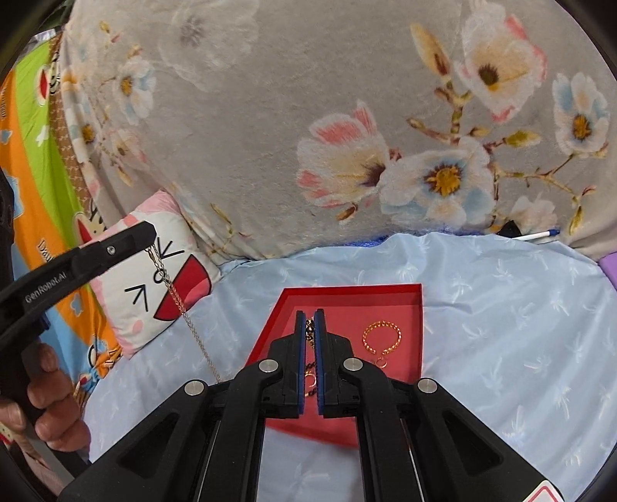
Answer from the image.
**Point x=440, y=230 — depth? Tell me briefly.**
16.6 in from the camera.

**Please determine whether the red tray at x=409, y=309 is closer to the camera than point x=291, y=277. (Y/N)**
Y

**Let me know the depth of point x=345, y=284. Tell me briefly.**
The camera is 16.6 in from point x=345, y=284.

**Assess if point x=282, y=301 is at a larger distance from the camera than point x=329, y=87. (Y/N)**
Y

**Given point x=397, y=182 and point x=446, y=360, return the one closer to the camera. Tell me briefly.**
That would be point x=446, y=360.

